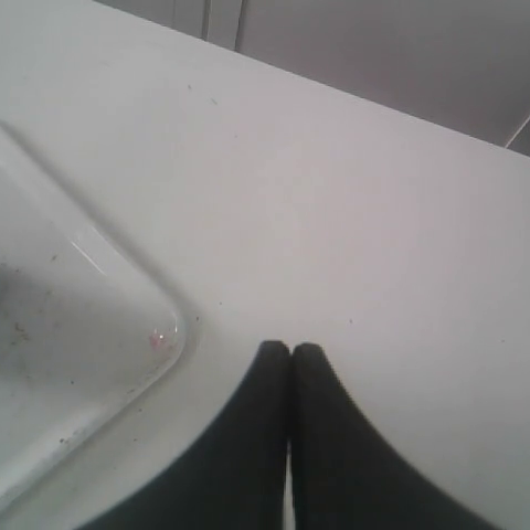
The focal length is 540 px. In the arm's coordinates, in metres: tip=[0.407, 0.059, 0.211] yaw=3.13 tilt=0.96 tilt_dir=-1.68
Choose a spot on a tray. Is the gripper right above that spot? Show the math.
Tray: pixel (65, 330)
Where the gripper would land: (221, 521)
Error right in the picture: about -0.101 m
Error up in the picture: about 0.098 m
Picture right, in the arm's axes = (cos(yaw), sin(yaw)) = (cos(3.13), sin(3.13)) = (-1.000, 0.012)
Picture up, in the arm's axes = (-sin(yaw), cos(yaw)) = (-0.012, -1.000)
Move = error right * picture right + error up * picture up = -0.101 * (-1.000, 0.012) + 0.098 * (-0.012, -1.000) = (0.100, -0.099) m
New position = tip + move = (0.407, 0.059) + (0.100, -0.099) = (0.507, -0.040) m
Length of the move = sqrt(0.100^2 + (-0.099)^2) = 0.141 m
Lined up (within 0.02 m)? 0.141 >= 0.02, so no
